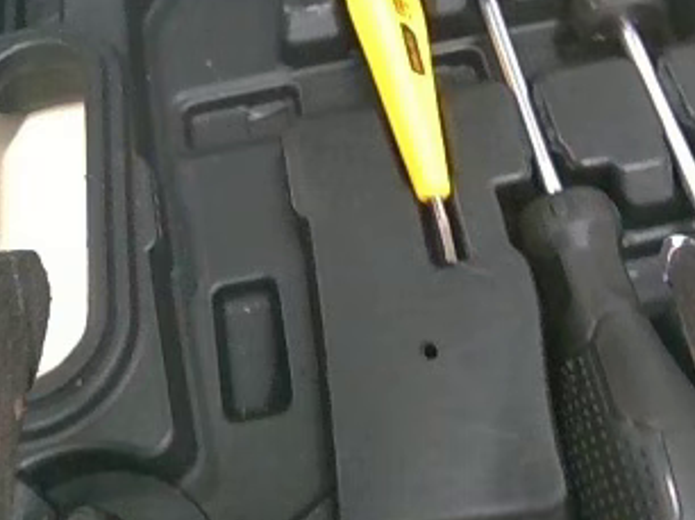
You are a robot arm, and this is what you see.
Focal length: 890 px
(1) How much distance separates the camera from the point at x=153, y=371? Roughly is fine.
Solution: ~17cm
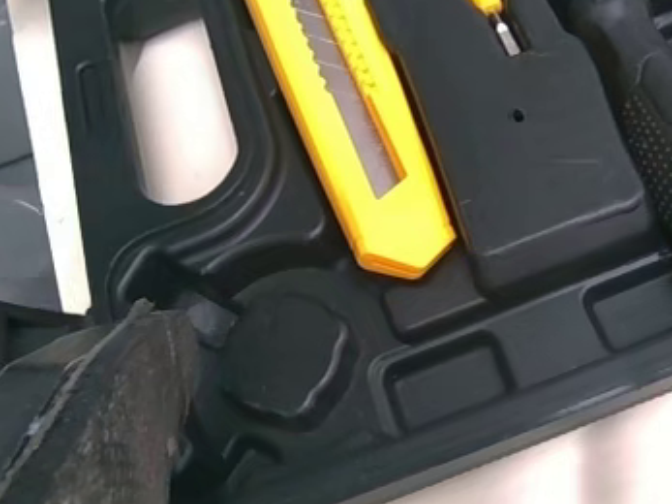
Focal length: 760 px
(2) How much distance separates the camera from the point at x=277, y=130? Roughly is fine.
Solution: ~19cm
